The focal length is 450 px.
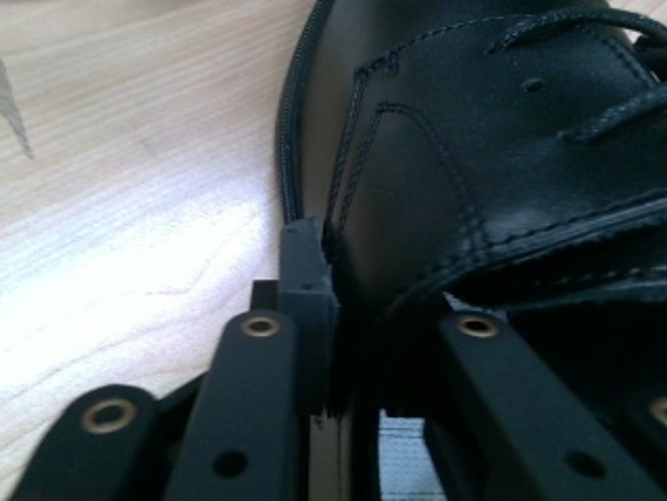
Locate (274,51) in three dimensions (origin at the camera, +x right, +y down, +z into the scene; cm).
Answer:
(-2.3, -7.8, 17.5)

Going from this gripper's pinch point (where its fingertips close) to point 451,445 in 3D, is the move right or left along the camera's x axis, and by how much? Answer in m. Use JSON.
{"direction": "right", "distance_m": 0.018}

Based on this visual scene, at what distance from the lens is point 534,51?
0.309ft

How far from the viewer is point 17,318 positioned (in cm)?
13.1

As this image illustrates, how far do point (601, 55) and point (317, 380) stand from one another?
82 millimetres

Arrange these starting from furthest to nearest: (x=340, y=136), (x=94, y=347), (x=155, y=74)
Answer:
(x=155, y=74) → (x=94, y=347) → (x=340, y=136)

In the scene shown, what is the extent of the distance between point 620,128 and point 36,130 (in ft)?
0.54

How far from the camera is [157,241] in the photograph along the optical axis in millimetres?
147

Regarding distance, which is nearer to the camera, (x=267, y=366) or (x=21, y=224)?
(x=267, y=366)

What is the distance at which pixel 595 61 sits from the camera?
0.295 ft

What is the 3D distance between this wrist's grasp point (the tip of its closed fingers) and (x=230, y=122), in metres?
0.08

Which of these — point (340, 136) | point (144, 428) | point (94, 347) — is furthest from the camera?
point (94, 347)

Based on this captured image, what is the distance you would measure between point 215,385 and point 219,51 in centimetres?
14.7

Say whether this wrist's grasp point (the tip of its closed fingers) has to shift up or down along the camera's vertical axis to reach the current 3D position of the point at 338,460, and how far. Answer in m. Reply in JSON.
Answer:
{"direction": "down", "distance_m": 0.038}

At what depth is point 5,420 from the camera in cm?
12.4

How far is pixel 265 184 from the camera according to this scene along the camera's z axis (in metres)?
0.16

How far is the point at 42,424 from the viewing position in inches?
4.96

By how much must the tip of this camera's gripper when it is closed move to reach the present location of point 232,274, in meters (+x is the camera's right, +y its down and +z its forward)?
(-0.034, 0.006, 0.039)

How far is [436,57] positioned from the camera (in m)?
0.10

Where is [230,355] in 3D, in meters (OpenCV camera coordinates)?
(-0.015, 0.016, 0.066)

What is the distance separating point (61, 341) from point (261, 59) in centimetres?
12.3

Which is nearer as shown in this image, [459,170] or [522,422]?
[522,422]

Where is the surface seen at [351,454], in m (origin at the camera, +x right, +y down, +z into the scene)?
(0.003, 0.037, 0.084)

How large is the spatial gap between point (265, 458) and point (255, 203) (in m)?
0.12

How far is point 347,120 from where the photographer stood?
4.29 inches

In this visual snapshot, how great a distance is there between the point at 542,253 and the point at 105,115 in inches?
5.74

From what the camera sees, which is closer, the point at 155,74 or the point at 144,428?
the point at 144,428
